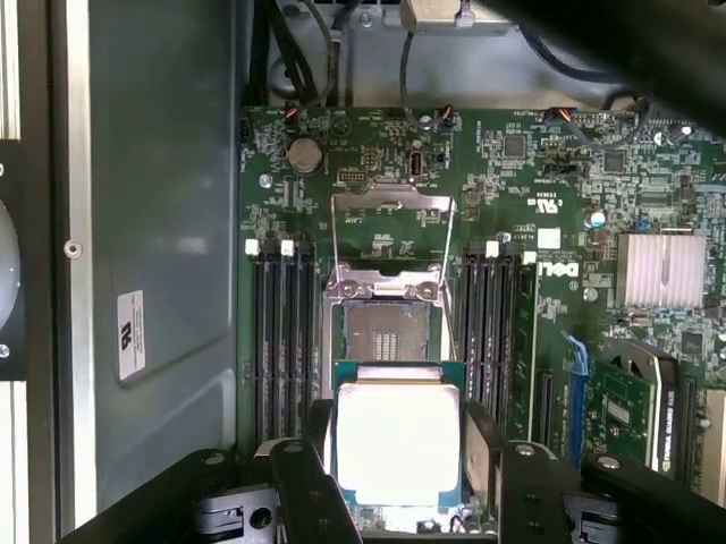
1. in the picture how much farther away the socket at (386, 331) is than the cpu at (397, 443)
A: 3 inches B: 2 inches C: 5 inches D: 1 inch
C
